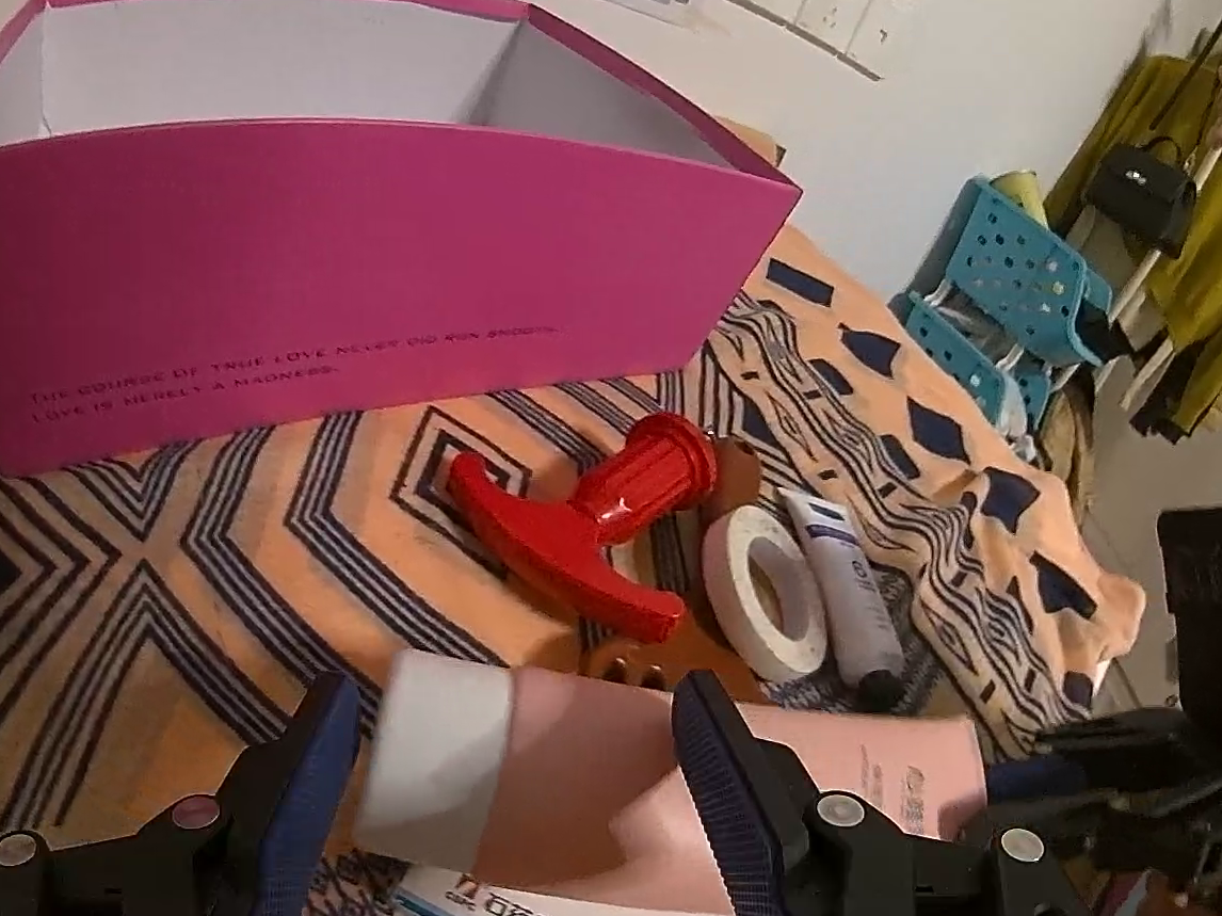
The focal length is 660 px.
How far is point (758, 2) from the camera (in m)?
0.391
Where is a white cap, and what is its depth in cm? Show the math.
Position in the image: (439, 743)
Edge pixels: (371, 747), (499, 773)
Size in pixels = √((499 - 371)² + (773 - 747)²) = 131 px
Real size ≈ 2.4 cm
Distance = focal length × real size / size in pixels = 660 × 2.4 / 131 = 12.1 cm
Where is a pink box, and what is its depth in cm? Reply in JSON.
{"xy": [208, 199], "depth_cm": 12.8}
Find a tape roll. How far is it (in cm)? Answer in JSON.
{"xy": [748, 536], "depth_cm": 20.4}
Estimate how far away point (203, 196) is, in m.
0.126
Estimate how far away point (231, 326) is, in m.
0.163
